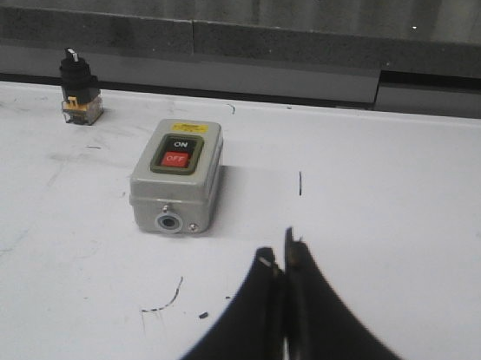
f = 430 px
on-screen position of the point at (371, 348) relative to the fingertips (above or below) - below
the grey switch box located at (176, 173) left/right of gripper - left
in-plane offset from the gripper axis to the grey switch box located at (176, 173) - 7.6 centimetres left and 4.7 centimetres down
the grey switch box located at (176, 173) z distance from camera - 31.3 centimetres
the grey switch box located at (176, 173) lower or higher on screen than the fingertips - higher
